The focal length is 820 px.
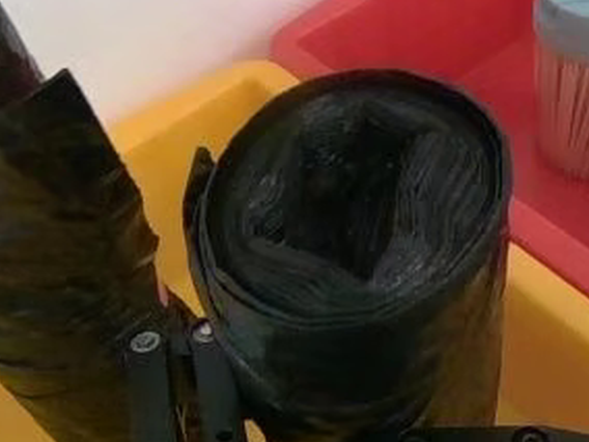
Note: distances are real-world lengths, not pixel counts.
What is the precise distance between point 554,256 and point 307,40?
132 mm

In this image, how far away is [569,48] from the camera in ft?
0.874

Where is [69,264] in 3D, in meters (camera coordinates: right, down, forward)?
(-0.044, 0.008, 0.174)

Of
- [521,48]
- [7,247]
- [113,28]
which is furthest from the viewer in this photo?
[521,48]

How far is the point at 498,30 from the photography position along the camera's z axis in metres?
0.353

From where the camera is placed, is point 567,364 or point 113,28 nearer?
point 567,364

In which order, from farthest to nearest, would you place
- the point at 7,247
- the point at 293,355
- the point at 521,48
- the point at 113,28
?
the point at 521,48 → the point at 113,28 → the point at 7,247 → the point at 293,355

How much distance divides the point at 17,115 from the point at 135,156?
133 mm

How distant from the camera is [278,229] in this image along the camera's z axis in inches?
4.83

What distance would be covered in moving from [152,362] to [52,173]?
0.038m

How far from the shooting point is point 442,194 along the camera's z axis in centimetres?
11.6

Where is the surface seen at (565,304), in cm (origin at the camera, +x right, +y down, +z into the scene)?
(6.8, 2.1, 19.9)

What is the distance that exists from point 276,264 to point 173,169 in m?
0.169

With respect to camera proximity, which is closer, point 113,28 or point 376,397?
point 376,397

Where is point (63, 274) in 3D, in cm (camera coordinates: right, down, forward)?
(-4.6, 1.1, 17.5)

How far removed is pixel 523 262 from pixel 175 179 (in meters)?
0.126

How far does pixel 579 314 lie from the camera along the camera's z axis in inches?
7.72

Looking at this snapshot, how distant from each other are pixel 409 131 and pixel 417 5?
213 millimetres

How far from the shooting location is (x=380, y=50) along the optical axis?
1.040 feet

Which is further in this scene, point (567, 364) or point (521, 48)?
point (521, 48)

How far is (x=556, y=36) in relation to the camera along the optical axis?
26.7 centimetres

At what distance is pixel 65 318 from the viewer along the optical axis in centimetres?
18.7

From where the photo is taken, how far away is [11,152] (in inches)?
5.75
